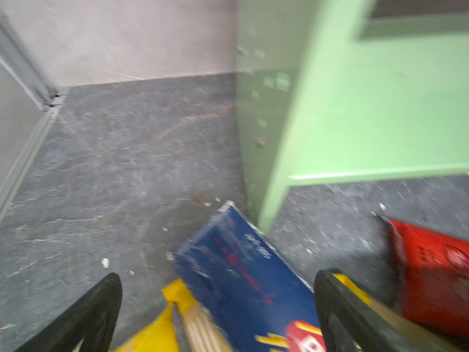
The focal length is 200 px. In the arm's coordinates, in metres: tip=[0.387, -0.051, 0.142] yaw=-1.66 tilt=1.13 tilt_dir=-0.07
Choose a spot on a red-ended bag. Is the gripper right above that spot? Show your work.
Red-ended bag: pixel (452, 277)
Going straight down, the gripper lands at: (220, 306)
Error right in the picture ~ 0.206 m
Error up in the picture ~ 0.019 m
Picture right, in the arm's axes = (cos(yaw), sin(yaw)) = (cos(-1.66), sin(-1.66)) = (-0.089, -0.996)
Picture up, in the arm's axes = (-sin(yaw), cos(yaw)) = (0.996, -0.089)
Move = error right * picture right + error up * picture up = 0.206 * (-0.089, -0.996) + 0.019 * (0.996, -0.089) = (0.001, -0.207) m
New position = tip + move = (0.387, -0.051) + (0.001, -0.207) = (0.388, -0.258) m
Distance to move = sqrt(0.001**2 + (-0.207)**2) = 0.207 m
Lined up (within 0.02 m)? 0.207 >= 0.02, so no
